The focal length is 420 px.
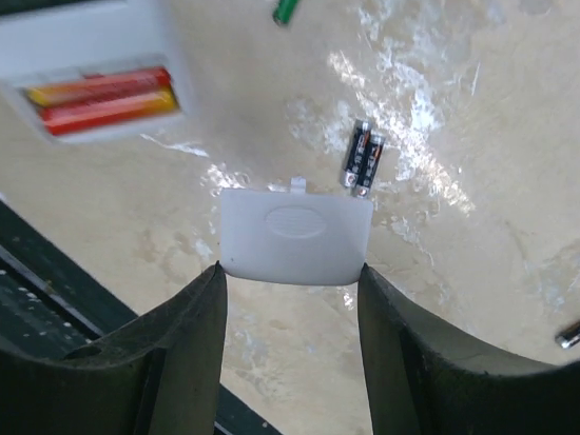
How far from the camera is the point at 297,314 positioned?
301 mm

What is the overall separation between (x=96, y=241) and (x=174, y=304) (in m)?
0.21

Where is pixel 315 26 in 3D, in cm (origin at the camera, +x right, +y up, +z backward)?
(1.5, 11.4, -24.9)

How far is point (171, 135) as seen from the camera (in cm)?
26.9

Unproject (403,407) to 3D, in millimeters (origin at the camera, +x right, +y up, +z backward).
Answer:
(22, -37, -79)

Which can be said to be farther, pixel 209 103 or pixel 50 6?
pixel 209 103

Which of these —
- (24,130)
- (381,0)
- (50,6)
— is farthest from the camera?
(24,130)

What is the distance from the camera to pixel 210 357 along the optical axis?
0.357ft

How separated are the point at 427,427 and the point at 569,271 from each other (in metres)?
0.28

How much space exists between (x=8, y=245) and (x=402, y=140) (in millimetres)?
280

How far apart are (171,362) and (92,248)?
0.24 meters

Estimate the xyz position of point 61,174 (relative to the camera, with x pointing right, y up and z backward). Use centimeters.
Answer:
(-15.2, 2.9, -27.7)

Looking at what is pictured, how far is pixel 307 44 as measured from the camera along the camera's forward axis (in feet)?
0.83

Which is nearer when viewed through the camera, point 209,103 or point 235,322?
point 209,103

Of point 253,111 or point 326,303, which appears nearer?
point 253,111

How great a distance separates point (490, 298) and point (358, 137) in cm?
15.3

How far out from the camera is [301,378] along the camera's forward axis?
31.5 centimetres

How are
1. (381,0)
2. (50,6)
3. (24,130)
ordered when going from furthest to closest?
(24,130), (381,0), (50,6)

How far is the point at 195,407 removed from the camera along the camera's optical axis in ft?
0.31

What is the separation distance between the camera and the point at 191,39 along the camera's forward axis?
0.25 m

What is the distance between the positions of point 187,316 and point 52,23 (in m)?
0.08

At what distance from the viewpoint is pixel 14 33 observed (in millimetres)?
107

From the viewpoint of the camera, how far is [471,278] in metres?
0.29
